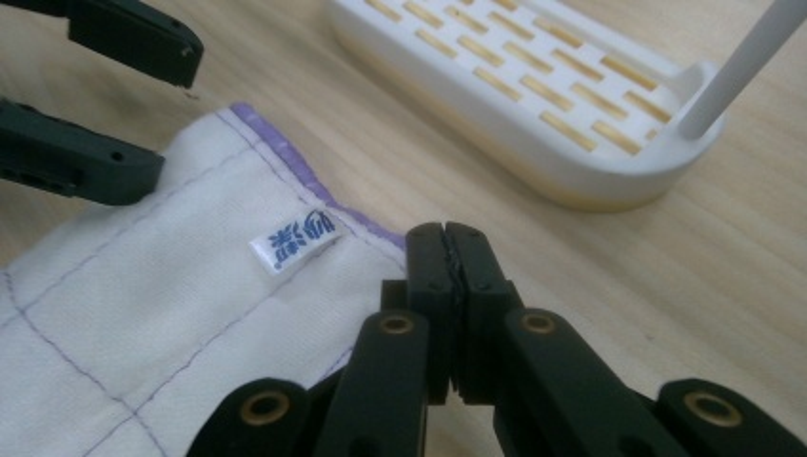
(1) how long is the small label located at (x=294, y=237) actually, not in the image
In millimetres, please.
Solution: Roughly 22 mm at its longest.
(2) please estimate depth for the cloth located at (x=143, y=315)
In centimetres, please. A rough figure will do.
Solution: Its depth is about 13 cm.
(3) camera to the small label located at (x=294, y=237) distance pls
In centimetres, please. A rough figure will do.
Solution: 12 cm, roughly.
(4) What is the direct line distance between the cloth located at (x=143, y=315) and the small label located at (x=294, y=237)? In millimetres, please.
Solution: Somewhere around 58 mm.
